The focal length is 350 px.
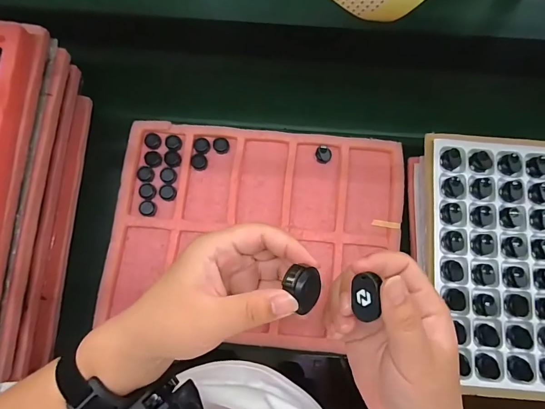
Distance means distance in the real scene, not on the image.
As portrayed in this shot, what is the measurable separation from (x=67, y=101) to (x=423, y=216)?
1.992 ft

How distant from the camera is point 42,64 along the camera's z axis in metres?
0.52

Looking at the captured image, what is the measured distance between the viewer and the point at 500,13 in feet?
2.91

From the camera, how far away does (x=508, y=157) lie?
544 millimetres

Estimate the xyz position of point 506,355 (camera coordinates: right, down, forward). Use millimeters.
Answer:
(325, 210, 494)

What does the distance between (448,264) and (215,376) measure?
1.169 ft

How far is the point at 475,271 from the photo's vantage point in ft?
1.70

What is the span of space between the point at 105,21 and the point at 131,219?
1.851ft

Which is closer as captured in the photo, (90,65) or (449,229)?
(449,229)

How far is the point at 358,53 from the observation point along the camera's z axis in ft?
2.50

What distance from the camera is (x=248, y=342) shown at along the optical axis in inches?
22.95

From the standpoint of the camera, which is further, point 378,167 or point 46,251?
point 378,167

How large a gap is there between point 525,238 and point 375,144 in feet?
0.91

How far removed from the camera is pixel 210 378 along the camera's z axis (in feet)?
1.30

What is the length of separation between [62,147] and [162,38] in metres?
0.49

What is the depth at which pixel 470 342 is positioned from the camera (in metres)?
0.50

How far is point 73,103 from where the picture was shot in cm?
60.1

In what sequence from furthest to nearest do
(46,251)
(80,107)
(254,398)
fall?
(80,107) → (46,251) → (254,398)

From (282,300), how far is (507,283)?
1.513 ft

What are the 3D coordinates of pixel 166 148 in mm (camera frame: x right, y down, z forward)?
(-196, -103, 656)

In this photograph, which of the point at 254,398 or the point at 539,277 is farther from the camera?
the point at 539,277

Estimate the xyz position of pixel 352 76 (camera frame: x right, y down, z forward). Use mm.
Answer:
(177, -284, 784)

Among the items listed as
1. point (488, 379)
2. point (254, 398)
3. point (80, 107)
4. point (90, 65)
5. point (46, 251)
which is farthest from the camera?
point (90, 65)
